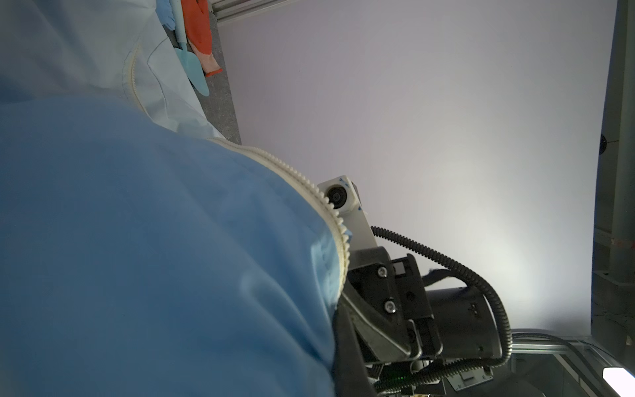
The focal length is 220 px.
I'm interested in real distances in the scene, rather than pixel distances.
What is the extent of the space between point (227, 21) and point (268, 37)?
13.0 centimetres

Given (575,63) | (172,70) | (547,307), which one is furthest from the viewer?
(547,307)

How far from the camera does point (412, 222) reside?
2.249 ft

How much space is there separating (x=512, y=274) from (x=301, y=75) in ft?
2.73

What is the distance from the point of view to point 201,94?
1.649 feet

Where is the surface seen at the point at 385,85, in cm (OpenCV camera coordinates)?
(17.4, -28.0, 60.9)

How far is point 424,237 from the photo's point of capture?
690mm

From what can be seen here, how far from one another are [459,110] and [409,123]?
128 millimetres

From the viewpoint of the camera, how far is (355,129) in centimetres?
65.0

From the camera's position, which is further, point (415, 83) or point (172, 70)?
point (415, 83)

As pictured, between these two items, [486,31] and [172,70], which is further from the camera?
[486,31]

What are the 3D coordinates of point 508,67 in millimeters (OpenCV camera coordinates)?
(462, -296, 550)

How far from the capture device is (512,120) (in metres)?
0.58

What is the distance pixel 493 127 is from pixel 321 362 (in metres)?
0.72

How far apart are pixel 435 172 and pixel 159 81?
2.168 ft

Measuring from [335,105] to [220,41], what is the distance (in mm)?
379

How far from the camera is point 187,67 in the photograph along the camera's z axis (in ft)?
1.49

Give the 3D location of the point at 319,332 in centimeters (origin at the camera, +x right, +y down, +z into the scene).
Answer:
(0.0, 4.0, 6.9)

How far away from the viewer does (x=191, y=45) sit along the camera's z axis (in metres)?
0.48

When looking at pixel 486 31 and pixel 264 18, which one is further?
pixel 264 18

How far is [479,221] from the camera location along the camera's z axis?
650 millimetres

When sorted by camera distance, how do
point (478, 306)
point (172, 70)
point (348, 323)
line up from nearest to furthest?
1. point (348, 323)
2. point (478, 306)
3. point (172, 70)

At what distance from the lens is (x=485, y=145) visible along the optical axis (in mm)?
601
